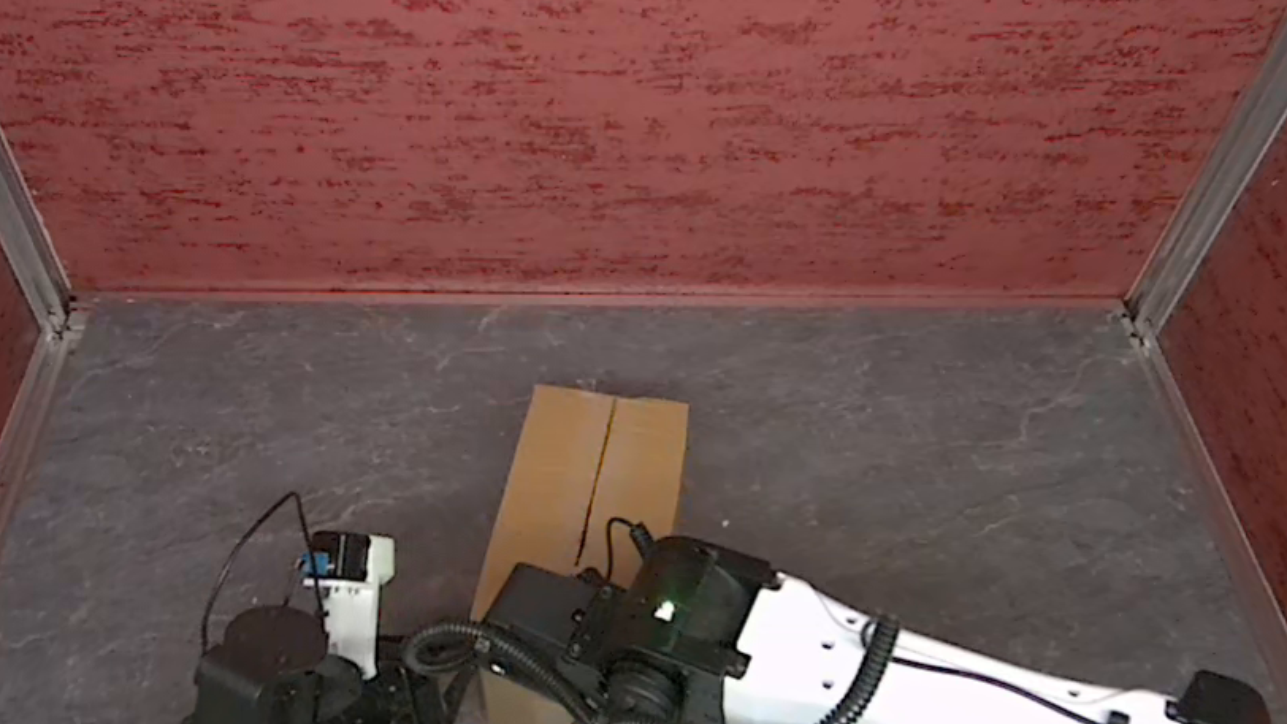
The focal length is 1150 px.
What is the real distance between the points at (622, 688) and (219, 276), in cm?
86.8
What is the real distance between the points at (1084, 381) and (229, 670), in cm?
93.1
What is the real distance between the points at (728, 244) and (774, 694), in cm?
78.0
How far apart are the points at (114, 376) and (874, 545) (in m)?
0.767
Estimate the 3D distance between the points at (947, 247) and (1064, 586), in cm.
38.0
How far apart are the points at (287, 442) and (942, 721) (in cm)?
77.2
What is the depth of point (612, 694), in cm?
52.9
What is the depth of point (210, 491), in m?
1.079
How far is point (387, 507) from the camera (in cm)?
107.0
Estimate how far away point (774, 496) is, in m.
1.080
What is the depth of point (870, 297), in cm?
127.6
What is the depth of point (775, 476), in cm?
109.5
